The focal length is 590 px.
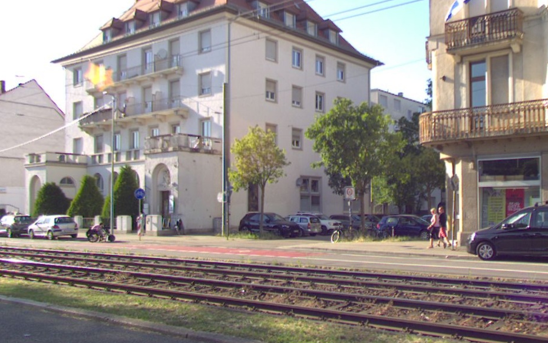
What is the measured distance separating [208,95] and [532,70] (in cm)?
2707

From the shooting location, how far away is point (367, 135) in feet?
99.3

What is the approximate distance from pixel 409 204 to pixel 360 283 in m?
52.6

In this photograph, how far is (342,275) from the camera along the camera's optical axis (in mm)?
13420

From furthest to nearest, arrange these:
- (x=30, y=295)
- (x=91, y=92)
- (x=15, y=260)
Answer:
(x=91, y=92) > (x=15, y=260) > (x=30, y=295)

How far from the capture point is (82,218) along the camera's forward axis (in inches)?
1836

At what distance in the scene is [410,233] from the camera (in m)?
32.2

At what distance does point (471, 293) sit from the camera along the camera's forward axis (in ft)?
32.1

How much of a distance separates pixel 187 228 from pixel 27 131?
45.7 meters

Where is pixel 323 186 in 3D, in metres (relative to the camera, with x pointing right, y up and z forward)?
(4.51, -1.31, 52.49)

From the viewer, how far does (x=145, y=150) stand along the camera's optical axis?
5027cm

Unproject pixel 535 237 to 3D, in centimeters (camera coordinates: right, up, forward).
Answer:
(825, -200, 1796)

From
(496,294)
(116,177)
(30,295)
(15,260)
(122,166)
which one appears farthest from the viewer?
(122,166)

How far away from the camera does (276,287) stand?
1101 centimetres

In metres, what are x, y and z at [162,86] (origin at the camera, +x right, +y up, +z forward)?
(-9.02, 6.69, 49.23)

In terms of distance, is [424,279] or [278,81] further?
[278,81]

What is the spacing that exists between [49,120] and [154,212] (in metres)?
44.1

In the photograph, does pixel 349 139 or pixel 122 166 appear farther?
pixel 122 166

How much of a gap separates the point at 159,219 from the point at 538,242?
87.4ft

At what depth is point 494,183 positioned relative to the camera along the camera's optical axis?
77.8ft

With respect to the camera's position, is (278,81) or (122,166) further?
(122,166)

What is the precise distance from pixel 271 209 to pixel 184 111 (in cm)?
1013

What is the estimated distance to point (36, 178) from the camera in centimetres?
5444
